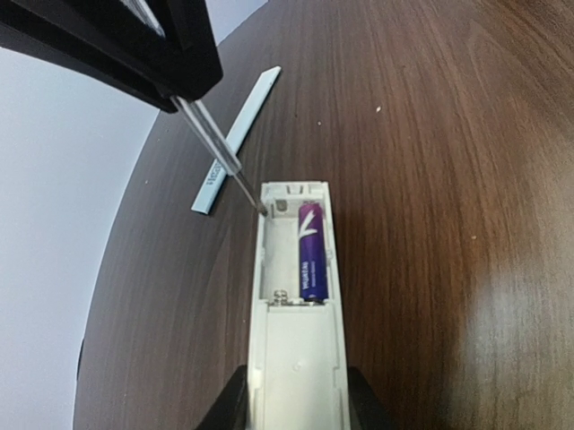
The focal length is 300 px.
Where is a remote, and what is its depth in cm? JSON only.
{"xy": [295, 359], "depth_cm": 8.1}
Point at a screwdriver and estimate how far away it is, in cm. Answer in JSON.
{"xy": [225, 159], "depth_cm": 10.2}
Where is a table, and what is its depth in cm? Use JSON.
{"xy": [430, 179], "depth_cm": 11.4}
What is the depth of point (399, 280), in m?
0.107
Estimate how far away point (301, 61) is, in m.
0.236
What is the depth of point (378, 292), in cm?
11.1
